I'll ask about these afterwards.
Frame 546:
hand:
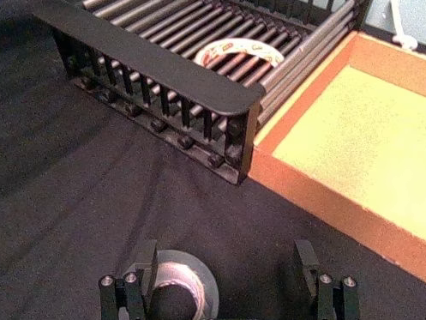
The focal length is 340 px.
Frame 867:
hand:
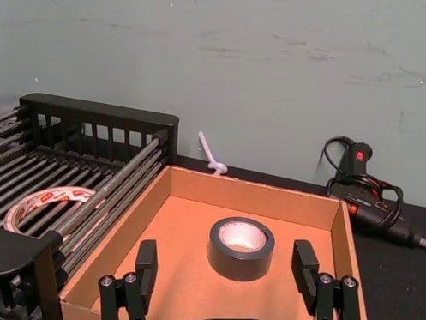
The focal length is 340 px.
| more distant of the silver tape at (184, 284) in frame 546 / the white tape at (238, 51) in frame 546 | the white tape |
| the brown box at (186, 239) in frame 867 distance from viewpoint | 34.1 cm |
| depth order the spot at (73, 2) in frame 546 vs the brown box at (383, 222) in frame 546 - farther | the spot at (73, 2) in frame 546 |
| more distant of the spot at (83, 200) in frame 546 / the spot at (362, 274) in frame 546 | the spot at (83, 200) in frame 546 |
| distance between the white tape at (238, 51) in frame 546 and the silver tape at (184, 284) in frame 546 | 24.9 cm |
